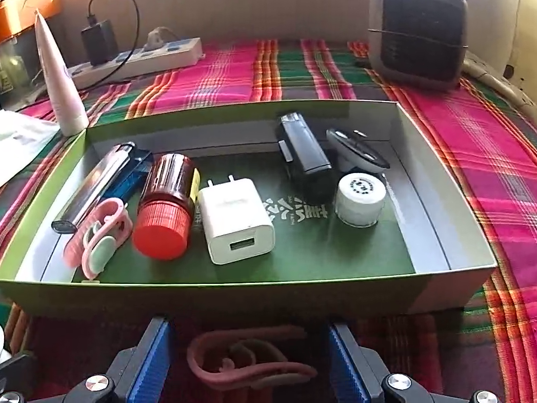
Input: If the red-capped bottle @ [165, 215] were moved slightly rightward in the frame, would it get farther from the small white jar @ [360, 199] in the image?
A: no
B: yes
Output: A
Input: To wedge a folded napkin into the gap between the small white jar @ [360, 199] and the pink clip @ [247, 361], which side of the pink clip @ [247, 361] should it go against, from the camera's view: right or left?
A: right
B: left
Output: A
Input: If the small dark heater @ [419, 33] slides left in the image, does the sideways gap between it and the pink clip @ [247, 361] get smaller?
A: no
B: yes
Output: B
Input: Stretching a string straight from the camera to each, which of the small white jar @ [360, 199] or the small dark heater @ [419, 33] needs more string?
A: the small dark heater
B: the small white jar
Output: A
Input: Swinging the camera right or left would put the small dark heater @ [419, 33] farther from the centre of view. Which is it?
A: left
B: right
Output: A
